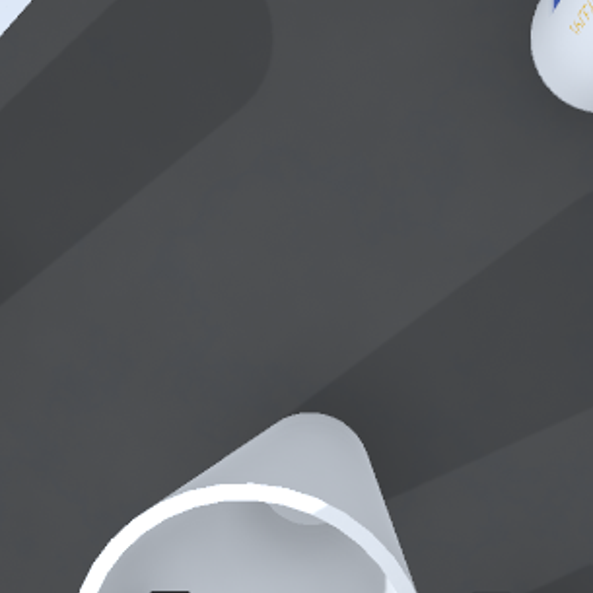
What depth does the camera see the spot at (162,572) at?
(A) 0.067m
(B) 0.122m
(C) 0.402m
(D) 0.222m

(B) 0.122m

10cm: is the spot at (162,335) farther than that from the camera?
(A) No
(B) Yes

(B) Yes

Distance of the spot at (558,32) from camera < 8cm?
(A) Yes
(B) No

(B) No

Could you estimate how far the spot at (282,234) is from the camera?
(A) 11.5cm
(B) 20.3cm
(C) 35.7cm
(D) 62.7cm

(B) 20.3cm

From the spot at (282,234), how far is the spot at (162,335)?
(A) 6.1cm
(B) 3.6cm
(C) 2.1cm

(A) 6.1cm

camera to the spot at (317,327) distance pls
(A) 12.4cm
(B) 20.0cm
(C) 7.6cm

(B) 20.0cm

